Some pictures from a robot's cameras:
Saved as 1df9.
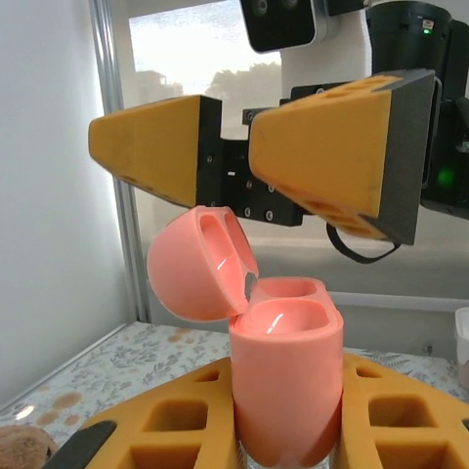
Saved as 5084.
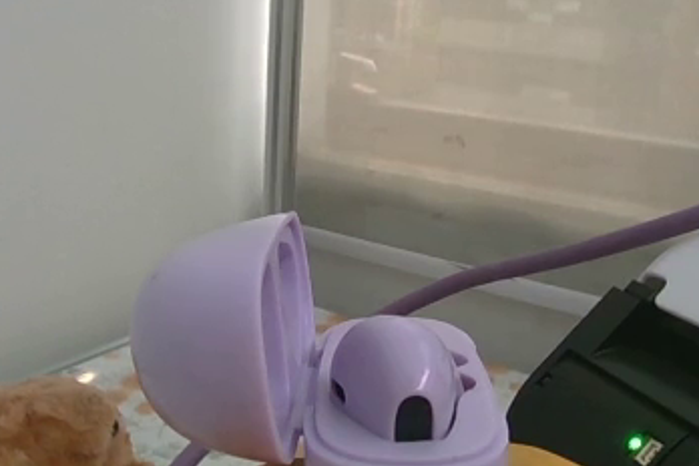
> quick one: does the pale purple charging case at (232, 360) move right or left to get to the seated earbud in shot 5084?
Right.
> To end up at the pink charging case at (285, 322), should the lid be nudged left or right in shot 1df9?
Right.
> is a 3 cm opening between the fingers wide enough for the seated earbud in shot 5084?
Yep.
